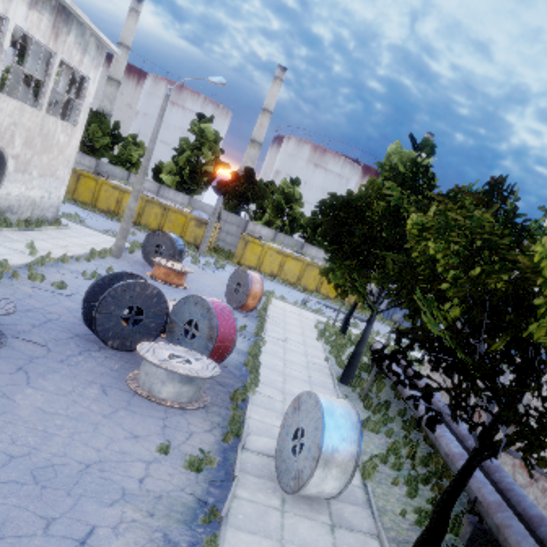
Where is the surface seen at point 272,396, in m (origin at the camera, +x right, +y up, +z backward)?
(0.03, -3.76, -15.55)

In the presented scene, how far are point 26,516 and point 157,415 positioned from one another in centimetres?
450

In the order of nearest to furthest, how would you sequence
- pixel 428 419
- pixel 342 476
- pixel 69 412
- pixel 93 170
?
pixel 428 419 < pixel 342 476 < pixel 69 412 < pixel 93 170

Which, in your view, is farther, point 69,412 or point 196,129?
point 196,129

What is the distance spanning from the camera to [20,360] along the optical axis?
40.4ft

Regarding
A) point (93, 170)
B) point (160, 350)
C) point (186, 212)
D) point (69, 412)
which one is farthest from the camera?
point (93, 170)

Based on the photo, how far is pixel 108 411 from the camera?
442 inches

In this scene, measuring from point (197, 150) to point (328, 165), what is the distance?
3161cm

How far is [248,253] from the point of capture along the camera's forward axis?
45.7 m

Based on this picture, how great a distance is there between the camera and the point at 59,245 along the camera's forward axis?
26.5m

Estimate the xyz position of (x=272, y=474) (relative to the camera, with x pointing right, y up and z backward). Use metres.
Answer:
(0.00, -4.29, -10.72)

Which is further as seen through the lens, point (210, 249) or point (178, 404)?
point (210, 249)

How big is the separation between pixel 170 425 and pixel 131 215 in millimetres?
18724

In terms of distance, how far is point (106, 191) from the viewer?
4552cm

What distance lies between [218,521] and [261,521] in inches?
33.2

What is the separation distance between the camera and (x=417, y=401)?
26.6ft

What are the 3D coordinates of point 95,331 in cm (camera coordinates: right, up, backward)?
(-460, -162, -1445)

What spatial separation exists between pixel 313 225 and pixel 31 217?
32.4 meters

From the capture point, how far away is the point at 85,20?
87.3ft

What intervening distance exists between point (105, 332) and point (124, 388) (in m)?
2.45

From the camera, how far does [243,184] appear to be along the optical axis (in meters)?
57.4

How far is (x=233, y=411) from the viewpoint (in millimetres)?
12513
